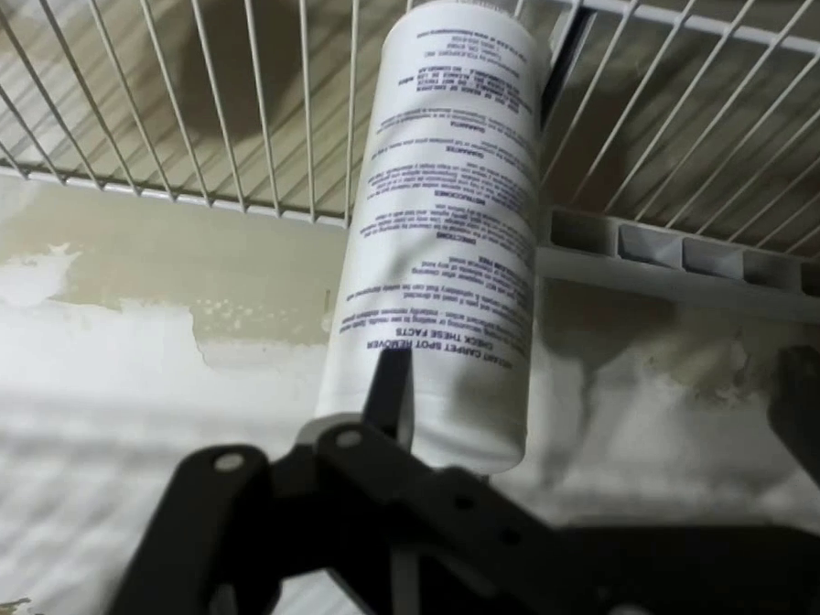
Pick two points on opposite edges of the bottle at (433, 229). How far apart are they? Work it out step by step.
Actual span: about 7.6 cm
Opposite edges: (353, 214), (534, 248)
Span in the image = sqrt((534 - 353)^2 + (248 - 214)^2) = 184 px
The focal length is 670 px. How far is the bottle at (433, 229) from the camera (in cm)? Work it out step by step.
Depth = focal length * actual span / span in the image = 670 * 7.6 / 184 = 27.7 cm
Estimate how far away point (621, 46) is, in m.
0.34
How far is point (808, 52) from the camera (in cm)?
33.1
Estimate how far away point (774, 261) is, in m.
0.50
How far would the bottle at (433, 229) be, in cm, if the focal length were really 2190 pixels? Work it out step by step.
Depth = focal length * actual span / span in the image = 2190 * 7.6 / 184 = 90.5 cm
